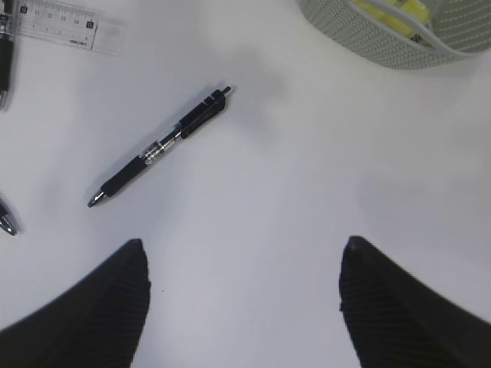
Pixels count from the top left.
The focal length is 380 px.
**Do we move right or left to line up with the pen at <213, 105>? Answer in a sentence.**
Horizontally, the pen at <213, 105> is offset from the gripper to the left.

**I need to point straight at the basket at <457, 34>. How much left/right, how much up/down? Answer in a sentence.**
The gripper is lined up with the basket once it moves 181mm to the right and 45mm up.

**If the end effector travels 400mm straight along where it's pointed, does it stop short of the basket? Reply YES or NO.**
NO

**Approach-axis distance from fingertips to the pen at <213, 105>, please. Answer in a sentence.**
Along the tool axis, the pen at <213, 105> sits beyond the tool tip by 205mm.

